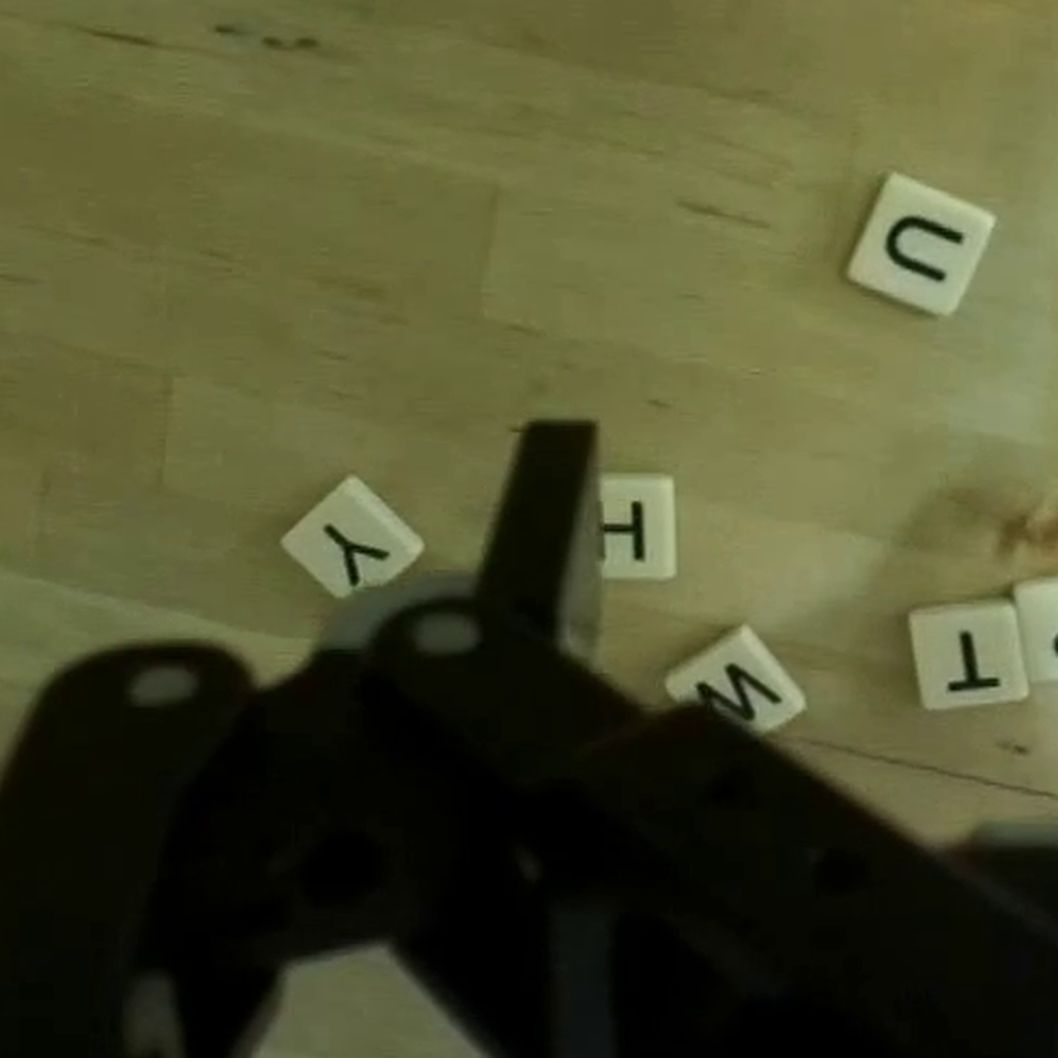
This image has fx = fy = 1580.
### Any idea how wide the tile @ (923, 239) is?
1.9 centimeters.

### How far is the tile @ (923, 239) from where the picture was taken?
25.3 centimeters.

